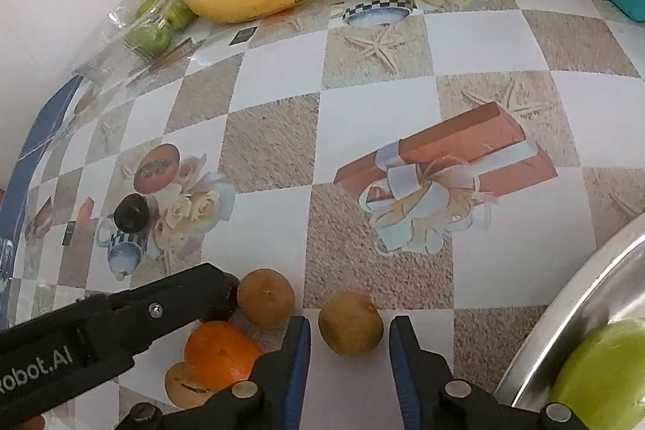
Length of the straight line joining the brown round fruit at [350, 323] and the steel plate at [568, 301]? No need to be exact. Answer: 77 mm
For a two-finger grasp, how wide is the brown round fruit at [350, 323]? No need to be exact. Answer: 24 mm
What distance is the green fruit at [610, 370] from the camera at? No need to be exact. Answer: 78 mm
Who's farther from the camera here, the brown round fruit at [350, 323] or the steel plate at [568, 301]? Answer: the brown round fruit
